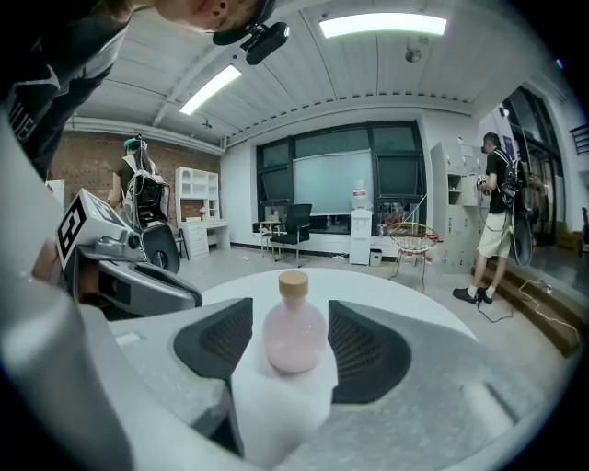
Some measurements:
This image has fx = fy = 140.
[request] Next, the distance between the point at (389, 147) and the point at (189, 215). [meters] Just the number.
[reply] 4.34
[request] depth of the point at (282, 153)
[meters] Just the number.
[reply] 2.96
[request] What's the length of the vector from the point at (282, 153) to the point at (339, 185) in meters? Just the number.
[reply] 1.52
